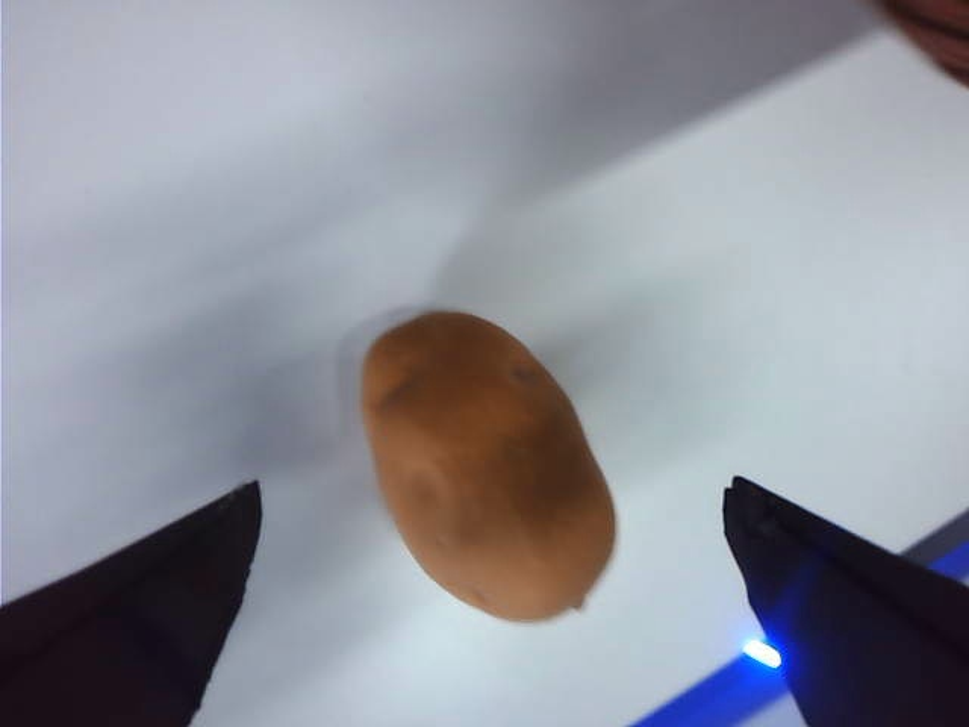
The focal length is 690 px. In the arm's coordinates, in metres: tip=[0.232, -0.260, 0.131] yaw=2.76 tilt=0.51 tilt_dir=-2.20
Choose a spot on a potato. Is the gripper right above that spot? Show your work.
Potato: at (486, 464)
Going straight down, the gripper lands at: (477, 494)
Offset right in the picture ≈ 0.002 m
Offset up in the picture ≈ 0.007 m
Picture right, in the arm's axes = (cos(yaw), sin(yaw)) = (cos(2.76), sin(2.76)) = (-0.928, 0.372)
Picture up, in the arm's axes = (-sin(yaw), cos(yaw)) = (-0.372, -0.928)
Move = offset right · picture right + offset up · picture up = 0.002 · (-0.928, 0.372) + 0.007 · (-0.372, -0.928) = (-0.004, -0.006) m
Goal = tip + move = (0.232, -0.260) + (-0.004, -0.006) = (0.228, -0.266) m
Length of the move = √((-0.004)² + (-0.006)²) = 0.007 m
Lined up (within 0.02 m)? 0.007 < 0.02, so yes
